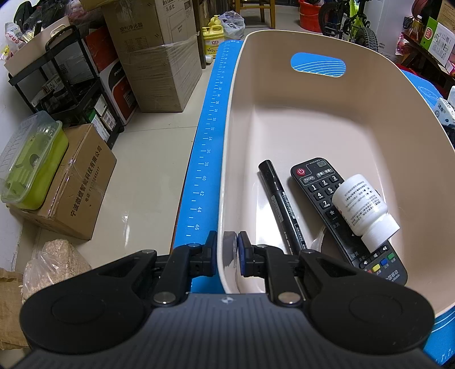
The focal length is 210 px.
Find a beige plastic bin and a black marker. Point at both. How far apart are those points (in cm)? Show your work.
Beige plastic bin: pixel (327, 119), depth ≈ 27.6 cm
Black marker: pixel (280, 204), depth ≈ 20.5 cm
Difference across the image ≈ 15.0 cm
Depth difference = 27.6 − 20.5 = 7.1 cm
Total distance = √(difference across the image² + depth difference²) = √(15.0² + 7.1²) = 16.6 cm
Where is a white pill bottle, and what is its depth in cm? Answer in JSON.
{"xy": [364, 210], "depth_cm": 13.7}
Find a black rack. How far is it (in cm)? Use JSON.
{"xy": [65, 85], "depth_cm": 58.3}
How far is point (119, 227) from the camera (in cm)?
70.3
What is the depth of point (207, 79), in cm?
112.3
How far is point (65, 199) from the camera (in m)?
0.55
